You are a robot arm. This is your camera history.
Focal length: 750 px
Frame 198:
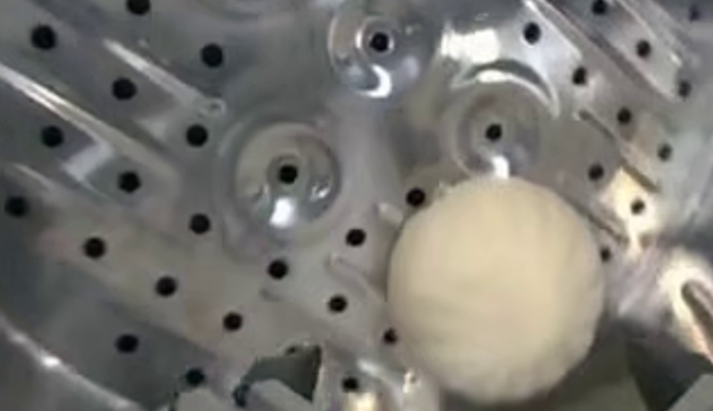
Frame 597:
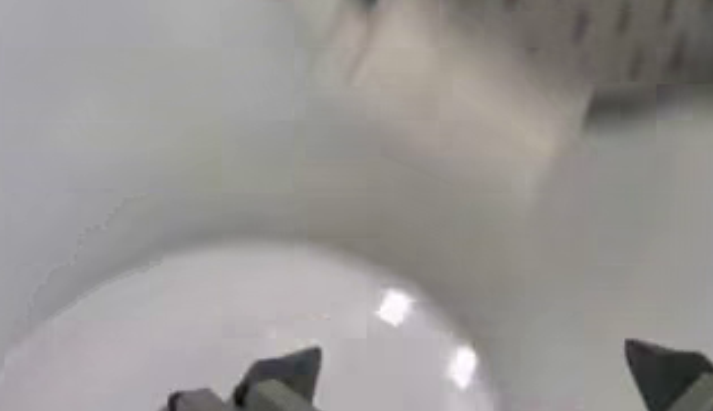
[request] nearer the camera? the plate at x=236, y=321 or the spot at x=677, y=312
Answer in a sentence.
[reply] From the camera's viewpoint, the closer of the plate at x=236, y=321 and the spot at x=677, y=312 is the plate at x=236, y=321.
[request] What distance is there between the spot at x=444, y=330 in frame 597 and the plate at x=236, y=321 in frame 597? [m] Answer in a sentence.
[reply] Taking depth into account, the spot at x=444, y=330 in frame 597 and the plate at x=236, y=321 in frame 597 are 0.119m apart.
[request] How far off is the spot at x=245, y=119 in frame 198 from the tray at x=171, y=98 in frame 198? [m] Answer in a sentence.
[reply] The distance of the tray at x=171, y=98 in frame 198 from the spot at x=245, y=119 in frame 198 is about 0.023m.
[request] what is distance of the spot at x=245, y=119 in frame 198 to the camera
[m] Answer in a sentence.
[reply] Along the camera's viewing axis, the spot at x=245, y=119 in frame 198 is 0.238m out.
